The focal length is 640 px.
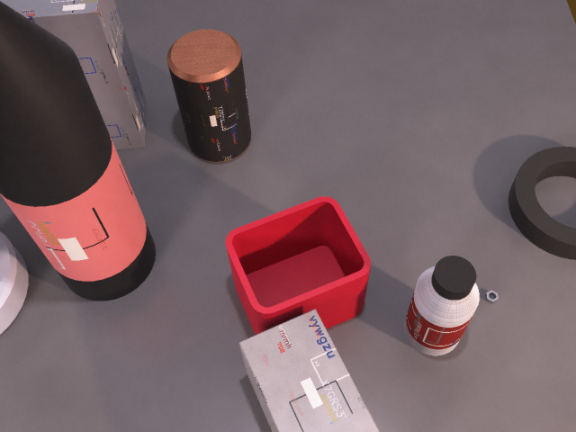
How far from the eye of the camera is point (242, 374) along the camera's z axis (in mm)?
532

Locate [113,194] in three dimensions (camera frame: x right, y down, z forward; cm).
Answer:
(-13.0, -1.6, 47.8)

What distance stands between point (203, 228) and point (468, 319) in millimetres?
260

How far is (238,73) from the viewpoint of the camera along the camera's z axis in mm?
569

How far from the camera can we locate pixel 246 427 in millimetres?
510

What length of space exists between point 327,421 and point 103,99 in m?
0.36

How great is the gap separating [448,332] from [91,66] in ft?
1.24

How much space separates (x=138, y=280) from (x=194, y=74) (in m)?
0.19

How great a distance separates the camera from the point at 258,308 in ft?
1.58

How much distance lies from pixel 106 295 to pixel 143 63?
296mm

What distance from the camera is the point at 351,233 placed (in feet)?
1.68

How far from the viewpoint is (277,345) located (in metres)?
0.47

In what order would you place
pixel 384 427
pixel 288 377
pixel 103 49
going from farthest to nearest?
pixel 103 49 > pixel 384 427 > pixel 288 377

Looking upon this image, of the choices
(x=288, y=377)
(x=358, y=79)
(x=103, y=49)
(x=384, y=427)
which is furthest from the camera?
(x=358, y=79)

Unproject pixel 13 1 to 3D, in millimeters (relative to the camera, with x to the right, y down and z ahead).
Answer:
(-226, -176, 525)

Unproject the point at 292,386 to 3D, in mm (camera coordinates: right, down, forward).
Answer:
(3, 120, 451)

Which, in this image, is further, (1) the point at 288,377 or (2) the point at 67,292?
(2) the point at 67,292

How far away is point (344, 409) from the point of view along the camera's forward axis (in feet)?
1.45

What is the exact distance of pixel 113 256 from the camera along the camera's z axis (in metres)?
0.52

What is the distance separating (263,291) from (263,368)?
0.12 meters

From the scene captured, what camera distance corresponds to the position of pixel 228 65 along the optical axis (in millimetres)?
555

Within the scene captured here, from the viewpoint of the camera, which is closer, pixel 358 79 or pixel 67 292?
pixel 67 292

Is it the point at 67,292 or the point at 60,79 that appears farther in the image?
the point at 67,292
